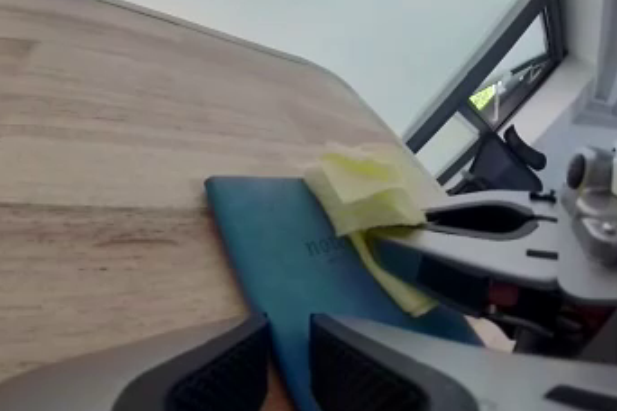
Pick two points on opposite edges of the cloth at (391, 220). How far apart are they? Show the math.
Real span ≈ 4.8 cm
Opposite edges: (352, 244), (422, 202)
Span in pixels = sqrt((422 - 352)^2 + (244 - 202)^2) = 82 px
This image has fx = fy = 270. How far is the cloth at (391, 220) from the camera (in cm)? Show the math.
Depth = focal length * real span / span in pixels = 270 * 4.8 / 82 = 15.8 cm
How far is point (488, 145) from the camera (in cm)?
144.8
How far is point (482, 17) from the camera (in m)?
0.99
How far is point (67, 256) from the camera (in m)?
0.09
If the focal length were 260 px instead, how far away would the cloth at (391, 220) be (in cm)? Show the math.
Depth = focal length * real span / span in pixels = 260 * 4.8 / 82 = 15.2 cm
